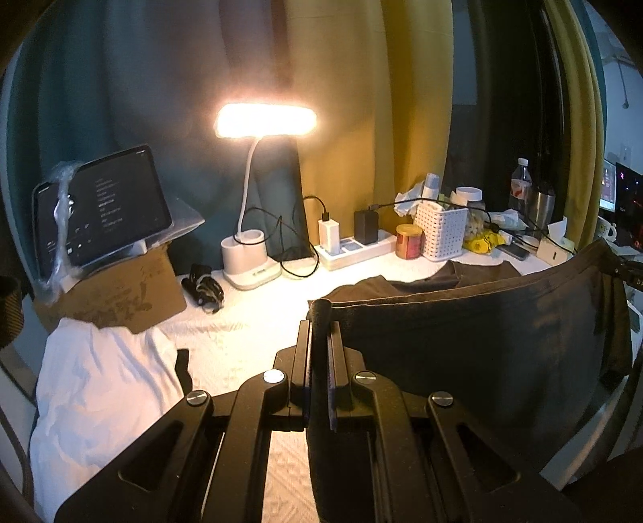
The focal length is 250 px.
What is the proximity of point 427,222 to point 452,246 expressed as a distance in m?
0.081

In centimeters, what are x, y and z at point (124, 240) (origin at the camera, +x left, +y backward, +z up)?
(28.2, -27.2, 3.6)

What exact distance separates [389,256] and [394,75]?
0.406m

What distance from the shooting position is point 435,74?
336 mm

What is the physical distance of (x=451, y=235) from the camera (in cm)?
46.8

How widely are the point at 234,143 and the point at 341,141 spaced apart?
0.632 feet

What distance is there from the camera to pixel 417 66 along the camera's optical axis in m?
0.336

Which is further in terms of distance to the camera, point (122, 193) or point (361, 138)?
point (361, 138)

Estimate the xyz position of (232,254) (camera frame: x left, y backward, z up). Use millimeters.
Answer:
(163, -441, 22)

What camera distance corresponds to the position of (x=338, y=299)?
1.306 feet

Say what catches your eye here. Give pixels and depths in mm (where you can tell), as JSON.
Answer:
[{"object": "power strip", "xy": [354, 250], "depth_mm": 501}, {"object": "white table", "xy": [257, 322], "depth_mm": 362}, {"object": "dark brown garment", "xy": [482, 342]}, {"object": "tablet", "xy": [101, 209]}, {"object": "lit desk lamp", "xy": [251, 266], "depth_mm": 471}]

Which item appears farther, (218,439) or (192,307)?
(192,307)

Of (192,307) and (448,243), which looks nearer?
(192,307)

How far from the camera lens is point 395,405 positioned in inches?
2.42

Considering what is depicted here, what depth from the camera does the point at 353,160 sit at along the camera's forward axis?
0.444 meters

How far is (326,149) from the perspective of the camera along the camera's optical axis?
42.3 cm

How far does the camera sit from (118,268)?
0.873 ft

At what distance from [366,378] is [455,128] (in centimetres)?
100.4
